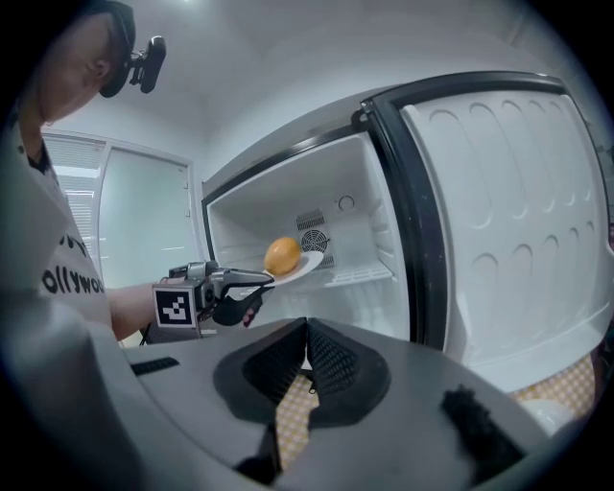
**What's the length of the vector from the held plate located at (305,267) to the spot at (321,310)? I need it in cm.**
~25.5cm

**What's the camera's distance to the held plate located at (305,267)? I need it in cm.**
It's about 26.5cm away.

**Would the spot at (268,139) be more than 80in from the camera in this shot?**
Nope.

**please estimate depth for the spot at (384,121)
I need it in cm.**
I'd estimate 13.0cm.

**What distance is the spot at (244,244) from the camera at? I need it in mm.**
Maybe 397mm.

